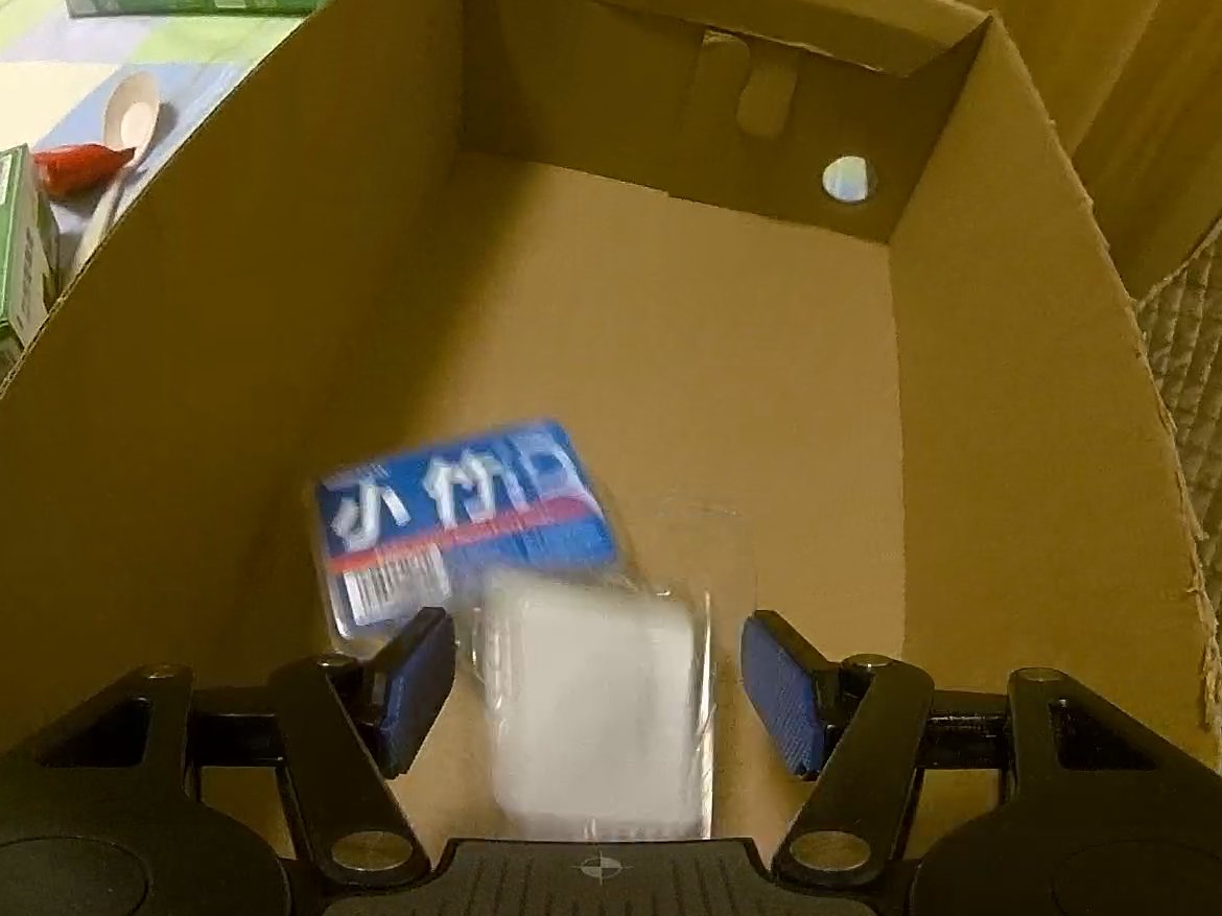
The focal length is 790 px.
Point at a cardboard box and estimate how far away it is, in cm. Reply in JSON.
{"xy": [1062, 385], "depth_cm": 17.1}
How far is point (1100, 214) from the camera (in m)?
0.641
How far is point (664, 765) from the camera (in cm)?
18.0
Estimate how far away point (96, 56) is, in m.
0.378
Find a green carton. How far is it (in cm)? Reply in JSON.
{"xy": [2, 260], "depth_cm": 21.6}
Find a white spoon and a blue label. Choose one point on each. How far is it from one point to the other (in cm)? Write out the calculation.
White spoon: pixel (127, 130), depth ≈ 32.9 cm
Blue label: pixel (472, 516), depth ≈ 21.0 cm
Offset across the image ≈ 27.5 cm
Depth offset = 32.9 - 21.0 = 11.9 cm
Distance = √(offset across the image² + depth offset²) = √(27.5² + 11.9²) = 30.0 cm
